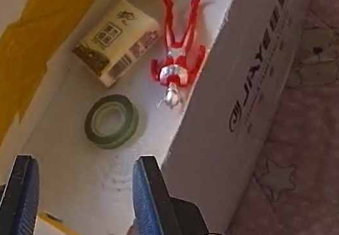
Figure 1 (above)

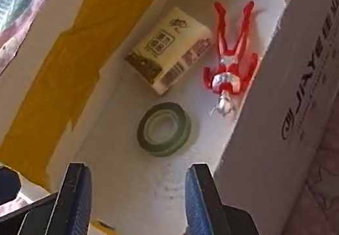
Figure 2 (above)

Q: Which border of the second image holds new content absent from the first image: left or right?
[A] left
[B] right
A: [A] left
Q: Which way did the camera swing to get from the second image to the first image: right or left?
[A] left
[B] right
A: [B] right
